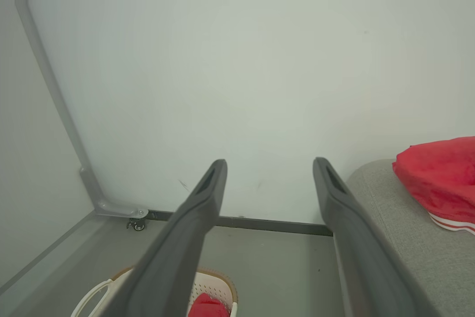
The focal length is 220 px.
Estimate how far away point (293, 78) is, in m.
0.521
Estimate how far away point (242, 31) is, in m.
0.492
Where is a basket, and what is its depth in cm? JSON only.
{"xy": [214, 284], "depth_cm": 48.9}
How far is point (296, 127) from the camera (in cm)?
57.9
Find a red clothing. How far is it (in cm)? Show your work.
Pixel: (458, 173)
Edges: (466, 137), (466, 230)
Apparent span = 230 − 137 = 93 px
Real span ≈ 13.3 cm
Depth = focal length × real span / apparent span = 220 × 13.3 / 93 = 31.5 cm
